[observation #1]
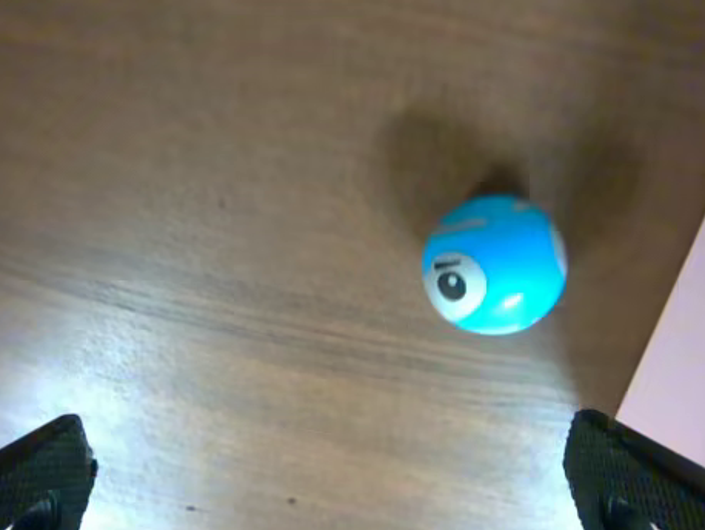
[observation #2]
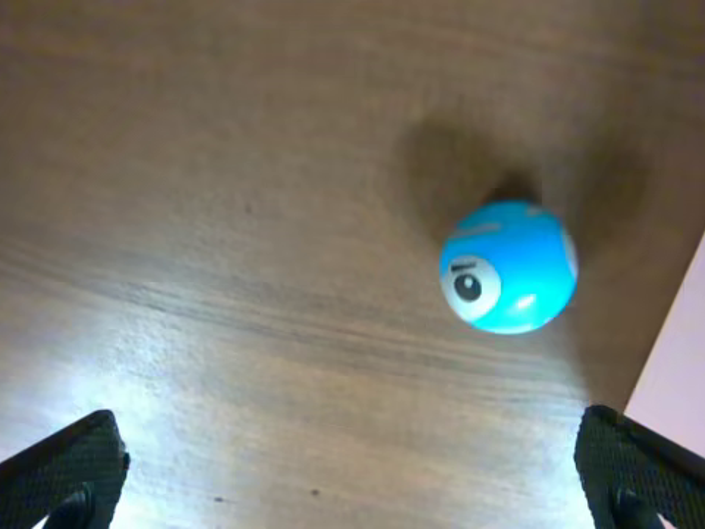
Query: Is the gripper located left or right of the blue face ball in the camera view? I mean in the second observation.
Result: left
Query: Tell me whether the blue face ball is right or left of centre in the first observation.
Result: right
